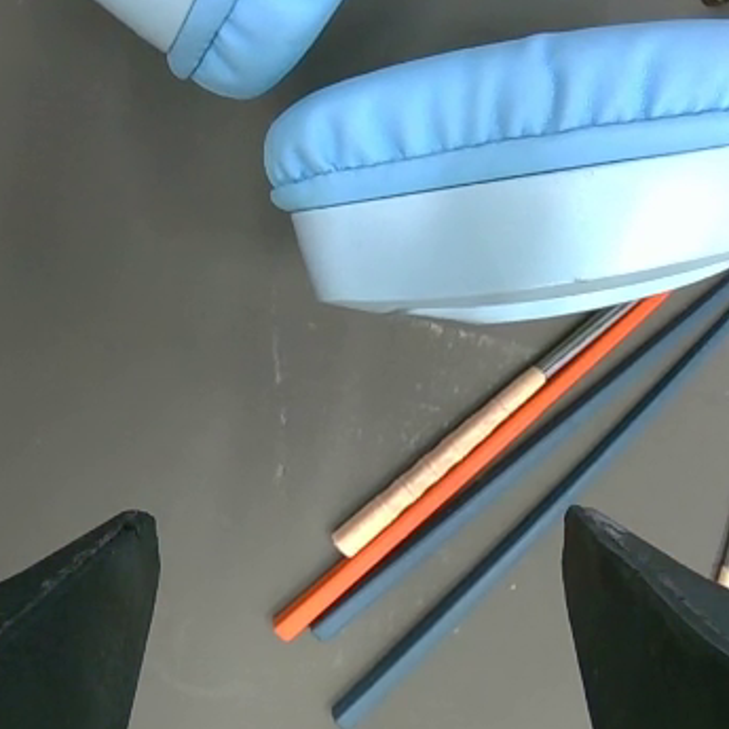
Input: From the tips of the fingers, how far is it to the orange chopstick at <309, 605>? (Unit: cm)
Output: About 10.5 cm.
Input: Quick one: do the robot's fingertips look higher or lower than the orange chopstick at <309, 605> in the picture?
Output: Higher.
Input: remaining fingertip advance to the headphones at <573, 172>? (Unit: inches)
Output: About 1.8 in.
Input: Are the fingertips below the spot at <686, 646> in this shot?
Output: No.
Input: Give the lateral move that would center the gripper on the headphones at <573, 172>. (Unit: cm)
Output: 3.8 cm right.
